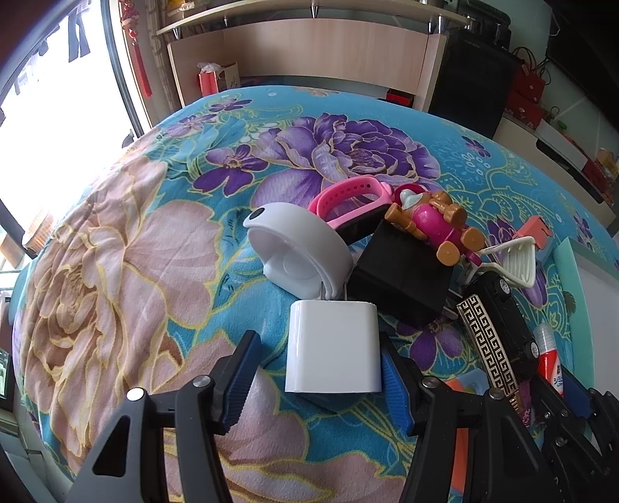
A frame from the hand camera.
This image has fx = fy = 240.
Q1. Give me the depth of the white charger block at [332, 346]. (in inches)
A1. 3.7 in

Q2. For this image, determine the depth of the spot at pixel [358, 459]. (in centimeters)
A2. 8.8 cm

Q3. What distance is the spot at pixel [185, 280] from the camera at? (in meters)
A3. 0.135 m

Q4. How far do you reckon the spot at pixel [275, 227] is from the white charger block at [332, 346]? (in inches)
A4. 2.2 in

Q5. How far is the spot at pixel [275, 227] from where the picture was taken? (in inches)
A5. 4.1 in

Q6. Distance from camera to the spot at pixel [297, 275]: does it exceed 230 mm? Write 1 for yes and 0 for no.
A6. 0

